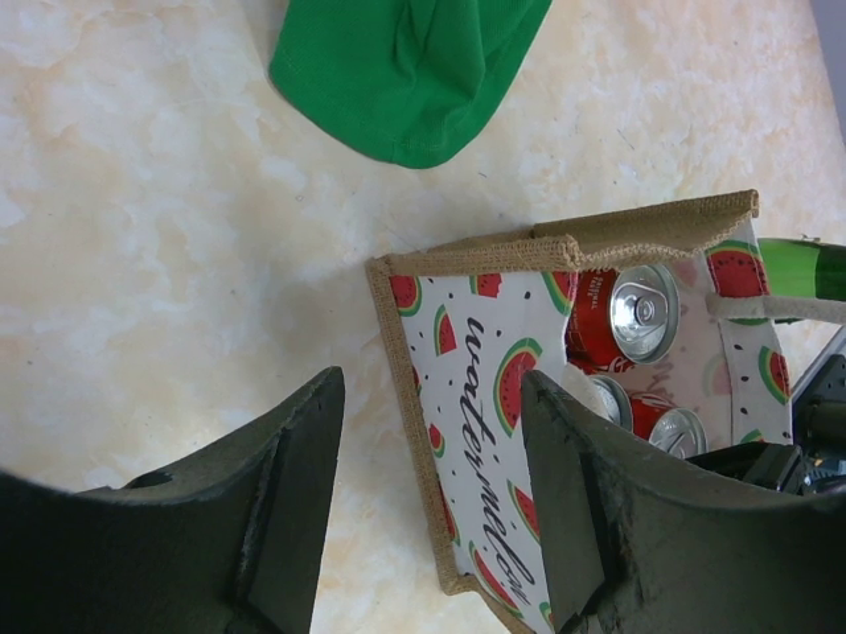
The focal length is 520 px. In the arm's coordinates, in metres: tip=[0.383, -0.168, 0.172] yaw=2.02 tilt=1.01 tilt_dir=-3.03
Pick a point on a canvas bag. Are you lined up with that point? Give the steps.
Canvas bag: pixel (473, 311)
Where the gripper would land if lowered vertically: (306, 366)
Offset right in the picture: about 0.054 m
Offset up in the picture: about 0.027 m
Picture right, in the arm's axes = (cos(yaw), sin(yaw)) = (cos(2.02), sin(2.02)) = (-0.434, 0.901)
Picture up, in the arm's axes = (-sin(yaw), cos(yaw)) = (-0.901, -0.434)
Move = offset right * picture right + offset up * picture up = 0.054 * (-0.434, 0.901) + 0.027 * (-0.901, -0.434) = (-0.048, 0.037) m
New position = tip + move = (0.383, -0.168) + (-0.048, 0.037) = (0.335, -0.131) m
Distance to move = sqrt((-0.048)^2 + 0.037^2) = 0.061 m
Lined up (within 0.02 m)? 0.061 >= 0.02, so no
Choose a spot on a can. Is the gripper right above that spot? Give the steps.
Can: pixel (624, 320)
Where the gripper would land if lowered vertically: (306, 366)
Offset right in the picture: about 0.129 m
Offset up in the picture: about 0.024 m
Picture right, in the arm's axes = (cos(yaw), sin(yaw)) = (cos(2.02), sin(2.02)) = (-0.434, 0.901)
Picture up, in the arm's axes = (-sin(yaw), cos(yaw)) = (-0.901, -0.434)
Move = offset right * picture right + offset up * picture up = 0.129 * (-0.434, 0.901) + 0.024 * (-0.901, -0.434) = (-0.078, 0.106) m
New position = tip + move = (0.383, -0.168) + (-0.078, 0.106) = (0.305, -0.062) m
Distance to move = sqrt((-0.078)^2 + 0.106^2) = 0.132 m
Lined up (within 0.02 m)? 0.132 >= 0.02, so no
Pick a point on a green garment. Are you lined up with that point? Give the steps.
Green garment: pixel (403, 78)
Where the gripper would land if lowered vertically: (306, 366)
Offset right in the picture: about 0.047 m
Offset up in the picture: about 0.166 m
Picture right, in the arm's axes = (cos(yaw), sin(yaw)) = (cos(2.02), sin(2.02)) = (-0.434, 0.901)
Picture up, in the arm's axes = (-sin(yaw), cos(yaw)) = (-0.901, -0.434)
Move = offset right * picture right + offset up * picture up = 0.047 * (-0.434, 0.901) + 0.166 * (-0.901, -0.434) = (-0.170, -0.030) m
New position = tip + move = (0.383, -0.168) + (-0.170, -0.030) = (0.213, -0.198) m
Distance to move = sqrt((-0.170)^2 + (-0.030)^2) = 0.173 m
Lined up (within 0.02 m)? 0.173 >= 0.02, so no
